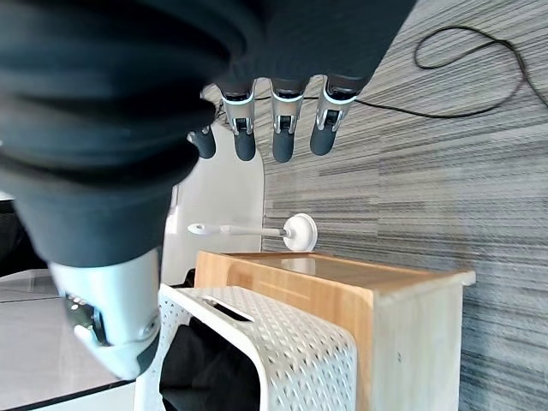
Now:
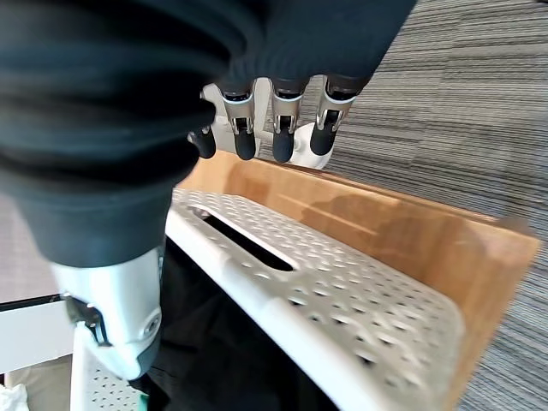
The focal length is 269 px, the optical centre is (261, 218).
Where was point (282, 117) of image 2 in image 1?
on the gripper
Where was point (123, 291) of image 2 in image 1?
on the gripper
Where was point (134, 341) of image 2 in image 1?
on the gripper
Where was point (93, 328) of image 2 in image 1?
on the gripper
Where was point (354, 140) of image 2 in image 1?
[334, 225]
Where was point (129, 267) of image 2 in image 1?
on the gripper
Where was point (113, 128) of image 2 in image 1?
on the gripper
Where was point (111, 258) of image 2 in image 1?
on the gripper
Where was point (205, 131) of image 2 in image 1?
on the gripper
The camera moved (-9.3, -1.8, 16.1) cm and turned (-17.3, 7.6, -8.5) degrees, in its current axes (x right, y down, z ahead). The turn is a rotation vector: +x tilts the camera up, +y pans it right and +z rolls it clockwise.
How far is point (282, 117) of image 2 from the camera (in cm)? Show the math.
Same point in image 1: it moves with the camera, so can't triangulate
Depth by eye ≈ 15.4 cm
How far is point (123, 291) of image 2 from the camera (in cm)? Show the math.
Same point in image 1: it moves with the camera, so can't triangulate
Depth by eye ≈ 6.9 cm
